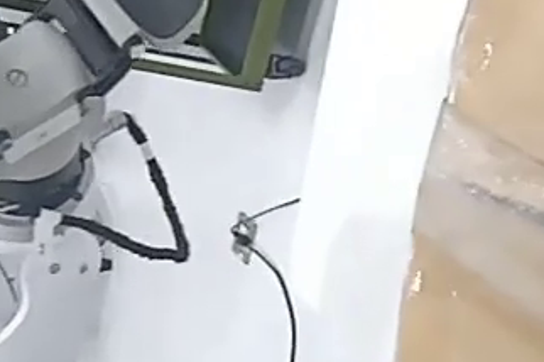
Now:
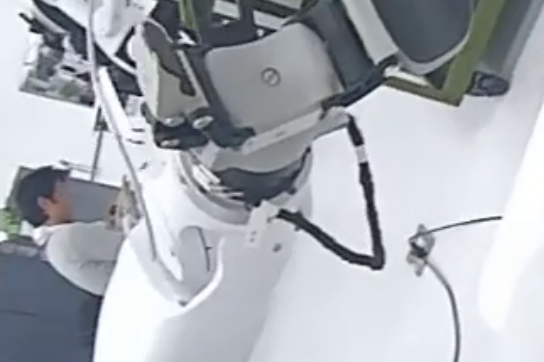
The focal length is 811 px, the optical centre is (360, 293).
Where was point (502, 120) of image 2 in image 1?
[302, 101]
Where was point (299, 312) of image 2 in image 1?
[133, 317]
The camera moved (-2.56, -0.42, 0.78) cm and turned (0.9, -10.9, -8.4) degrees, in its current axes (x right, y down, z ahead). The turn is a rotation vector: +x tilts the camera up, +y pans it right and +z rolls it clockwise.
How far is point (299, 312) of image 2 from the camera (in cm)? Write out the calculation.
Same point in image 1: (133, 317)
Lens distortion: small
Without the rotation = (133, 317) rotated by (-0.9, 10.9, 8.4) degrees = (290, 307)
Disparity in x = 290 - 299 = -9 px, too small to triangulate
Estimated depth ≈ 298.0 cm
